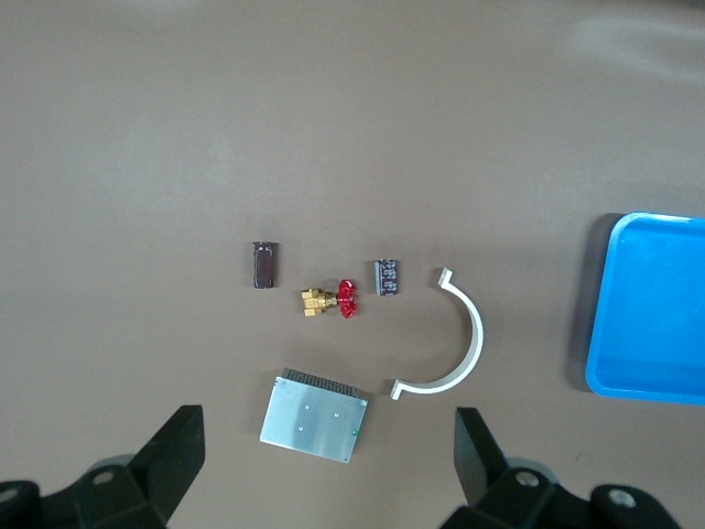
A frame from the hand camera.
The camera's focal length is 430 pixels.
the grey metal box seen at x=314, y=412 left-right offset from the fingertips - 1.9 inches to the left.
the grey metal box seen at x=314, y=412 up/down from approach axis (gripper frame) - 6.8 inches down.
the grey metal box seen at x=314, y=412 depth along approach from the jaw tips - 16.1 inches.
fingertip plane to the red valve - 15.9 inches.
